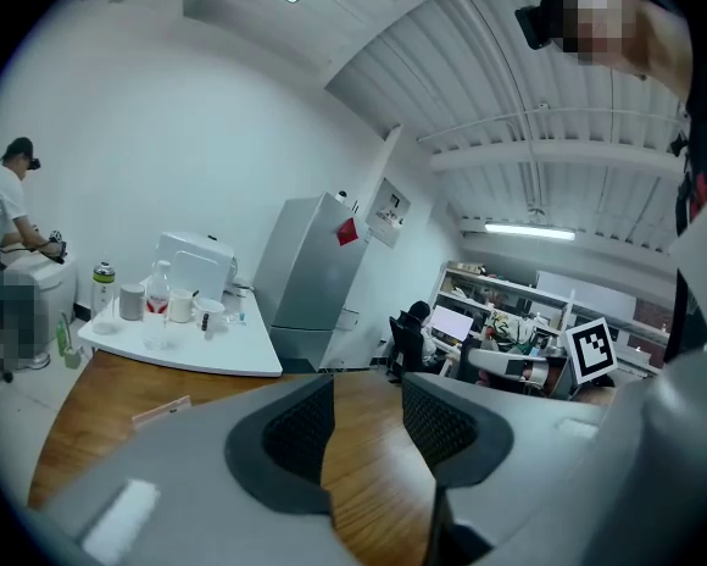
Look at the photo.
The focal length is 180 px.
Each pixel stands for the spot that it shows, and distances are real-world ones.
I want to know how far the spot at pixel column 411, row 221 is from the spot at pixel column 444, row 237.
1.19 m
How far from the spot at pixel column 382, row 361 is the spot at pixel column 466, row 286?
2.11 m
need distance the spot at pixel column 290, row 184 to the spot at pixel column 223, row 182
0.53 m
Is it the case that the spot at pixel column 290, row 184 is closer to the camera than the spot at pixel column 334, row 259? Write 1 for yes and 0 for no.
0
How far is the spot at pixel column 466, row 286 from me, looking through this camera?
3.14 m
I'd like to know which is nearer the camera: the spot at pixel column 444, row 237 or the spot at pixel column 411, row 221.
the spot at pixel column 411, row 221
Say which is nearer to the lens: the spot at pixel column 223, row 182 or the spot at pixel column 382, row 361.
the spot at pixel column 223, row 182
